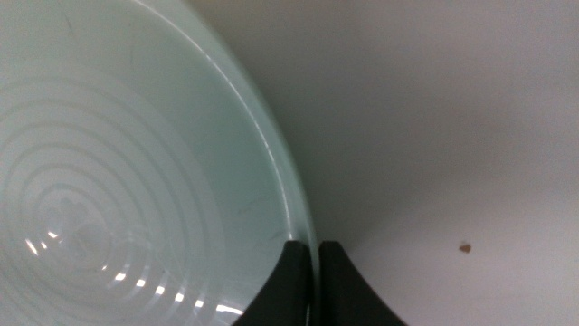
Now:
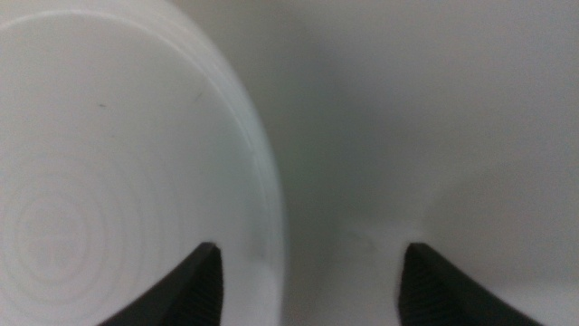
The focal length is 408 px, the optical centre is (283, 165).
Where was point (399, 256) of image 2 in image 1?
moved
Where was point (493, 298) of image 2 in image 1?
on the gripper
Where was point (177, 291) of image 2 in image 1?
on the gripper
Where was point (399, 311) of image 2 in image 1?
on the gripper
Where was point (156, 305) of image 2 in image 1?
on the gripper
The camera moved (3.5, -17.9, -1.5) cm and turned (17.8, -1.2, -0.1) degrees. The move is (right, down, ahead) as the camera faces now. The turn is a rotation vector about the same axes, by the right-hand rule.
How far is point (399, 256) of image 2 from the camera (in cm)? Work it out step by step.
In image 1: it moved, so can't triangulate
Depth by eye ~ 11.2 cm
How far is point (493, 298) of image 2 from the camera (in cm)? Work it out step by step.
In image 1: it moves with the camera, so can't triangulate
Depth by eye ~ 8.7 cm
